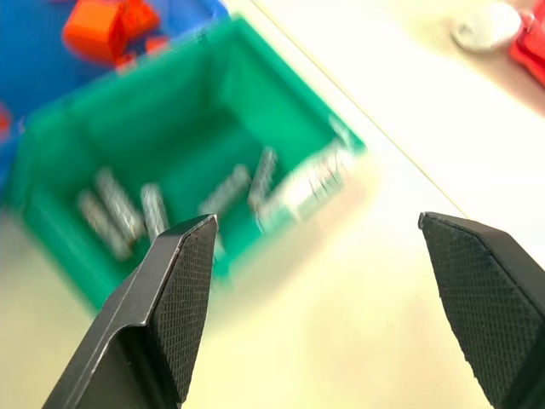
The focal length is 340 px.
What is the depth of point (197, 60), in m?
0.221
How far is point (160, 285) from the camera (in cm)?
6.3
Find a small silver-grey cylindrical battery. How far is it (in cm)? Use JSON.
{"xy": [89, 204], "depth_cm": 21.9}
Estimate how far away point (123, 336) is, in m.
0.056
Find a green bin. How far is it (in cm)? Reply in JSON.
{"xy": [213, 114], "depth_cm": 26.7}
